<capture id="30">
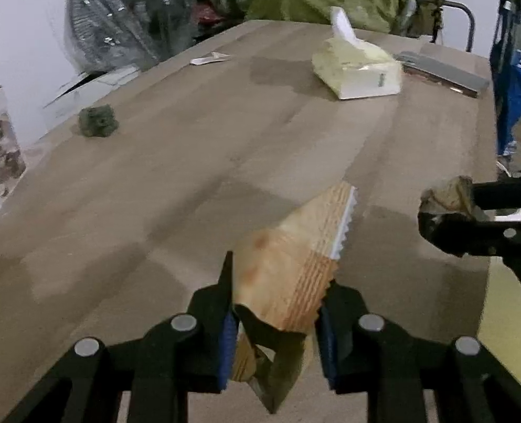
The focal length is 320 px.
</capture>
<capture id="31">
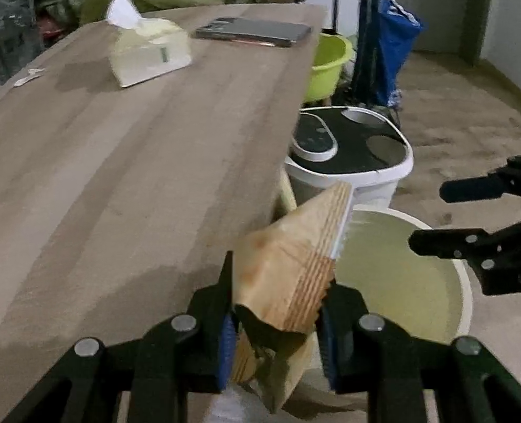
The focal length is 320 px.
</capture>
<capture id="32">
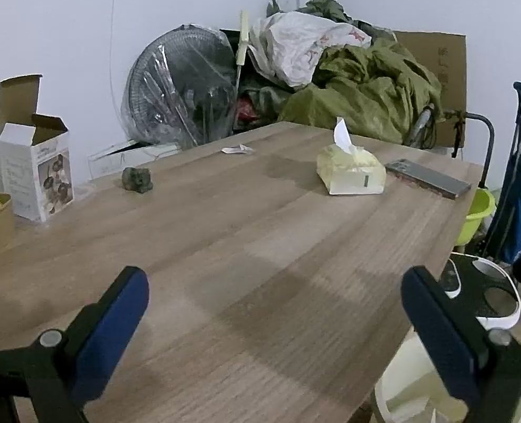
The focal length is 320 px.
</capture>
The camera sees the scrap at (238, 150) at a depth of 0.714m.
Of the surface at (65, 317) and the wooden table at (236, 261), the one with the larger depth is the wooden table at (236, 261).
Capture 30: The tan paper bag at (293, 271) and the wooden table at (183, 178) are 0.238m apart.
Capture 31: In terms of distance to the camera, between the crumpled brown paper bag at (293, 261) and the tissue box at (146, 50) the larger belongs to the tissue box.
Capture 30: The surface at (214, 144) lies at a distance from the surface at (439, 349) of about 0.312m.
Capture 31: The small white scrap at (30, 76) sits 0.438m from the camera.
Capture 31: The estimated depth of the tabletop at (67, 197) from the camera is 0.230m.
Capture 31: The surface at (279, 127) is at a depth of 0.268m.
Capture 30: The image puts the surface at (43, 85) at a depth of 0.597m.
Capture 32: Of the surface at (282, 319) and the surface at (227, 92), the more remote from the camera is the surface at (227, 92).
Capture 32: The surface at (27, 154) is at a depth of 0.362m.
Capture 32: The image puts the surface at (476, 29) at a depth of 1.421m.
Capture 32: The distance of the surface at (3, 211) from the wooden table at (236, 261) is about 0.333m.
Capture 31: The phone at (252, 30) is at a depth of 0.407m.
